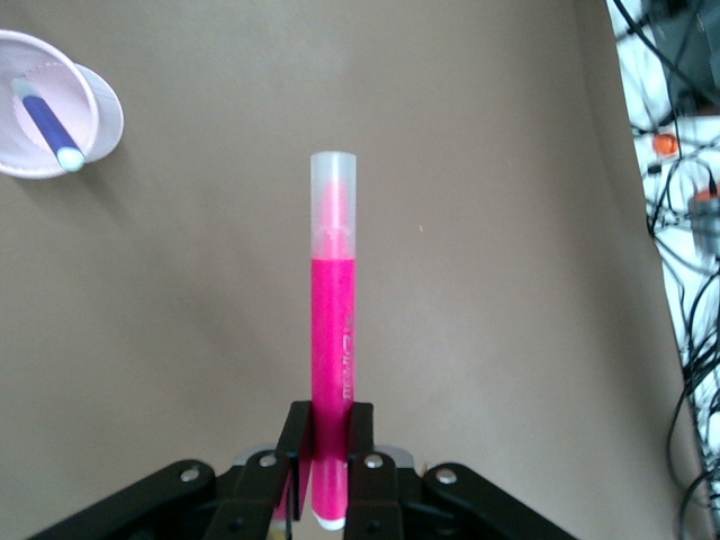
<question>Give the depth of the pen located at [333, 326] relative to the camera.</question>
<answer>0.138 m</answer>
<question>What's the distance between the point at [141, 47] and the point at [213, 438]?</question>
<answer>0.409 m</answer>
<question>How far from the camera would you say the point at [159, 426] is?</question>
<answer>0.479 m</answer>
